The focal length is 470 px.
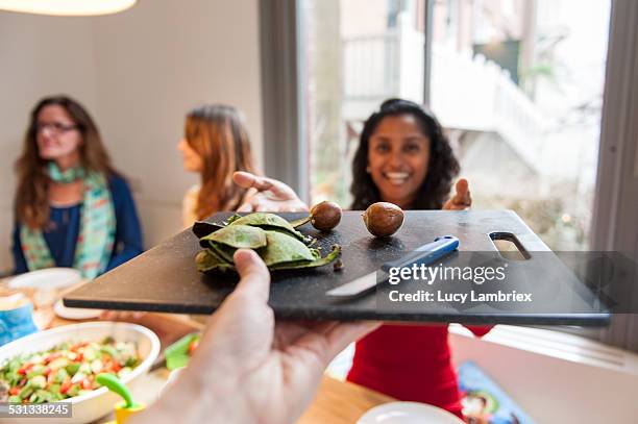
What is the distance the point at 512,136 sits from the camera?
1562 millimetres

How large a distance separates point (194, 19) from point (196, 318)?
1338 millimetres

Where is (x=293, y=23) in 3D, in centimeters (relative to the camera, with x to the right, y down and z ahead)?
(-10, -71, 177)

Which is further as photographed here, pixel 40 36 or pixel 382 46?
pixel 40 36

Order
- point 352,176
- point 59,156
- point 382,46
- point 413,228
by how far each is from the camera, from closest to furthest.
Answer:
point 413,228
point 352,176
point 382,46
point 59,156

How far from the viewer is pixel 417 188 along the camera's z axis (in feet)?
4.14

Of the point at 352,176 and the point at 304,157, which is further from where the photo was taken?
the point at 304,157

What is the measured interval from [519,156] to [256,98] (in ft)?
3.33

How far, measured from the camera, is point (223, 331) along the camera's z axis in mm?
475

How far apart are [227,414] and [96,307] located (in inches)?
6.7

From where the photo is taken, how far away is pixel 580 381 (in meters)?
1.27

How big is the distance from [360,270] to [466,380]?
40.0 inches

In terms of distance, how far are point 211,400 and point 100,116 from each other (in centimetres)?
233

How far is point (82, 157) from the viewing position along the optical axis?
2113 millimetres

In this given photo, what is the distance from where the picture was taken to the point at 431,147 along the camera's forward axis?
1257 millimetres

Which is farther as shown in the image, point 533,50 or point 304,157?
point 304,157

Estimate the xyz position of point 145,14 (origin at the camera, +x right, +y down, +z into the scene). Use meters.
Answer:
(-0.80, -0.91, 2.15)

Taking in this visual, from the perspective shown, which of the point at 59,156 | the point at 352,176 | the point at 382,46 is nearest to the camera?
the point at 352,176

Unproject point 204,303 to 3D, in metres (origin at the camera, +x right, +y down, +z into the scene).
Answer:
(-0.11, 0.09, 0.46)

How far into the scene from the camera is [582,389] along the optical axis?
49.8 inches

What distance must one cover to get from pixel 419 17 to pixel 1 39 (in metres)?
1.83

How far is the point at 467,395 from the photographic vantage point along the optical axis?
130 cm

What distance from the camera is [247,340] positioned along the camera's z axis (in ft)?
1.60
